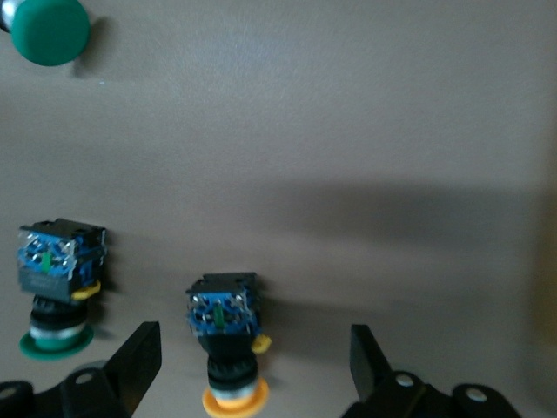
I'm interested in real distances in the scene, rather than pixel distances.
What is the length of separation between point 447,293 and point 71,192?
22.8 cm

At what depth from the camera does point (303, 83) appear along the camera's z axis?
174mm

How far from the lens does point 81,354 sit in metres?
0.227

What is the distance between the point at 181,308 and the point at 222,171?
9.1cm

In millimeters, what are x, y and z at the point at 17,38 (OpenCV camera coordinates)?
(-124, -81, 158)

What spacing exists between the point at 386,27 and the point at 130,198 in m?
0.168

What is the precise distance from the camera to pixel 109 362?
117 millimetres

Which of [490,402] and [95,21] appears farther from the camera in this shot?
[95,21]

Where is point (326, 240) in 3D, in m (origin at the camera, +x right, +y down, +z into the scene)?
(0.026, 0.017, 0.189)

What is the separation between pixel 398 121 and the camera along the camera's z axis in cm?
17.1

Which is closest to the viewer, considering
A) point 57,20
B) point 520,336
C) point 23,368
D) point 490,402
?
point 490,402

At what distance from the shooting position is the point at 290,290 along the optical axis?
198mm

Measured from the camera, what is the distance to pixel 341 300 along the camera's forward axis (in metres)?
0.195

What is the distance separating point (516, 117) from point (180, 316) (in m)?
0.217

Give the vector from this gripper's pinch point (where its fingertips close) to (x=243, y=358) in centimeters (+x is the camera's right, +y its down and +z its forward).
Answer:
(-0.9, 2.0, 1.7)

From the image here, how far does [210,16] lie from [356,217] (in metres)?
0.131

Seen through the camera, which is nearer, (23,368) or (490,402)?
(490,402)

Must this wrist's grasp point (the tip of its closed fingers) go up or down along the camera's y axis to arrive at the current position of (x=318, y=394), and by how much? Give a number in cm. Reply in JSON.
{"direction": "down", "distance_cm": 5.6}

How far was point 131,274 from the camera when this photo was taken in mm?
210

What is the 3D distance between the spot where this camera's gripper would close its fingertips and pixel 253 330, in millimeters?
16

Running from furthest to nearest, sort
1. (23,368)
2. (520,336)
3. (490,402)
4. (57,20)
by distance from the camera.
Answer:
(23,368)
(520,336)
(57,20)
(490,402)

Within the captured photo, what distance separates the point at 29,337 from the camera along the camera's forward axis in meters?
0.195

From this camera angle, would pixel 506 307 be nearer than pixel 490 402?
No

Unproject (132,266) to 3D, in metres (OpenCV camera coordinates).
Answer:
(-0.092, 0.035, 0.208)

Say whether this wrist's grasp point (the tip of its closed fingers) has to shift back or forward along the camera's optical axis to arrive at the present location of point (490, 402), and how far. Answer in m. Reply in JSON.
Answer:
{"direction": "back", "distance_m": 0.071}

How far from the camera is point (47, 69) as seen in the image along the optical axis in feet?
0.626

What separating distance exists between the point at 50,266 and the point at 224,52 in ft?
0.483
